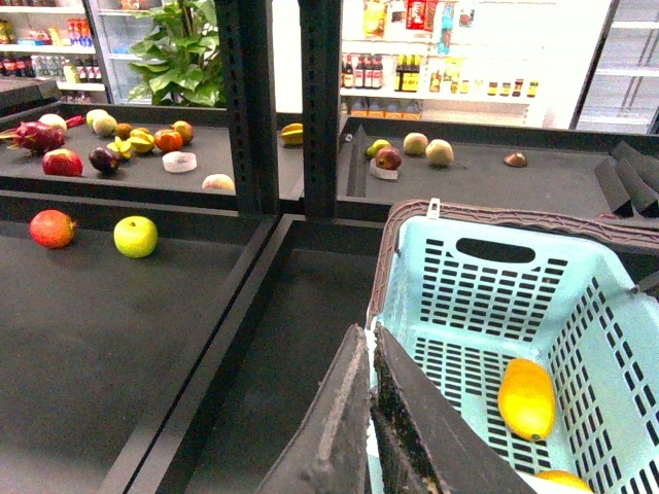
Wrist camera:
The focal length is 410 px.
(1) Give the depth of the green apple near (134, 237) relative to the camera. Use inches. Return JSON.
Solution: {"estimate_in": 32.1}
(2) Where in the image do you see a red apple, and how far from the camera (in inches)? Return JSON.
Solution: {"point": [50, 227], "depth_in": 33.3}
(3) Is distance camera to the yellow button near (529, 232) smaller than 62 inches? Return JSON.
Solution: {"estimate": null}
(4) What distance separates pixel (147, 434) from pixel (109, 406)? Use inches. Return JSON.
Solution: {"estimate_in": 5.3}
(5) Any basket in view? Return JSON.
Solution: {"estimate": true}
